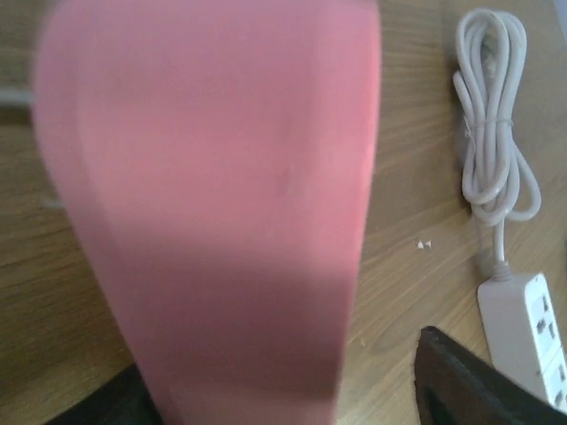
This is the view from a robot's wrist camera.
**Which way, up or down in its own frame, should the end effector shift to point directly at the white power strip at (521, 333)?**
Down.

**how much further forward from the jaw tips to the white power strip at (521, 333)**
Roughly 11.4 cm.

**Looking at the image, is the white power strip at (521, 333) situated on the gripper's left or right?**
Right.

